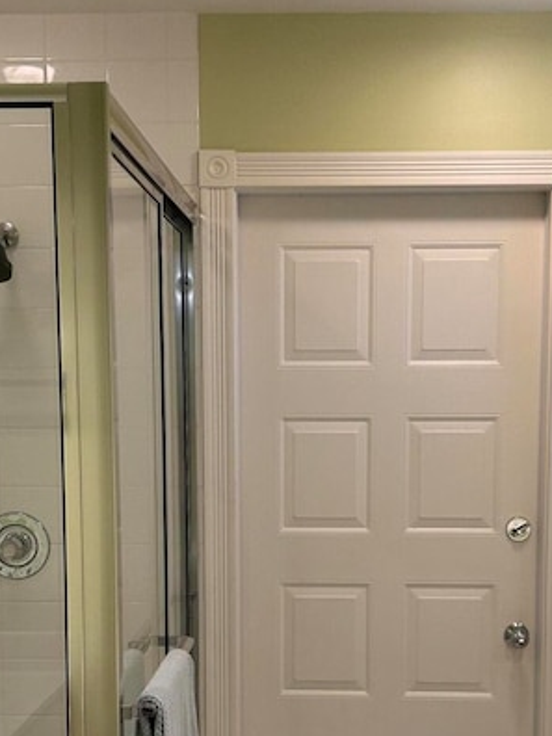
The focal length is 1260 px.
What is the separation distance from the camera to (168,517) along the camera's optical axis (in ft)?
9.21

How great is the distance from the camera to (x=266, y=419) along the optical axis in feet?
11.0

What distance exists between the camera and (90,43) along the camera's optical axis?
3243 mm

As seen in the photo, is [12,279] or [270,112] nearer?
[12,279]

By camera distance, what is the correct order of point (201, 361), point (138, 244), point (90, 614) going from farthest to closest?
point (201, 361) > point (138, 244) > point (90, 614)

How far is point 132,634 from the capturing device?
2280 millimetres

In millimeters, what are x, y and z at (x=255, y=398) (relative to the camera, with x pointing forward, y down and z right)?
(3337, 83, -54)

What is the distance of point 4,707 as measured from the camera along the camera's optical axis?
225 cm

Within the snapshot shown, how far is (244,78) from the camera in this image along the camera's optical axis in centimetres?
325

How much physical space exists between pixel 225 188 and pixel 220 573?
977 millimetres

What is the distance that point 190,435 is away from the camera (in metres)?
3.15

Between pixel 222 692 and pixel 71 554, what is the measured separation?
4.29ft

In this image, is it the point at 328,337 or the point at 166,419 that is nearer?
the point at 166,419

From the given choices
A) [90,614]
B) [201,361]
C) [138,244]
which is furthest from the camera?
[201,361]

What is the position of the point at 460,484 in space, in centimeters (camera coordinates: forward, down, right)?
(331, 31, 49)

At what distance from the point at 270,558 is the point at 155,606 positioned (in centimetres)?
80

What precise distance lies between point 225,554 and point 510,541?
755 millimetres

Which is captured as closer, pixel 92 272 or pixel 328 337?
pixel 92 272

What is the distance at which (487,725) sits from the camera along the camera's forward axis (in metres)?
3.29

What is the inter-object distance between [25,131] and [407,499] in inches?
63.9

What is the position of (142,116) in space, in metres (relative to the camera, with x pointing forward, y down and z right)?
(3.26, -0.63, -0.34)

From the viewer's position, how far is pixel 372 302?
3339mm

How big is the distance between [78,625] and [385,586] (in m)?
1.43
